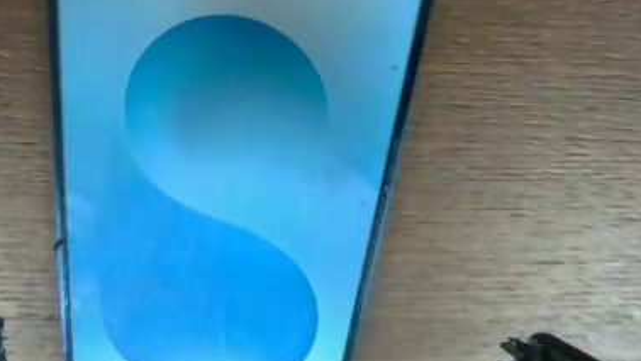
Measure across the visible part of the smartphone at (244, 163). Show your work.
Actual size ≈ 7.7 cm
Endpoints: (56, 148), (392, 176)
Apparent size = sqrt((392 - 56)^2 + (176 - 148)^2) = 337 px
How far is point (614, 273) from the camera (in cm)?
14.3
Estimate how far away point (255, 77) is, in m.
0.115
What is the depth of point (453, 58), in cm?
12.2
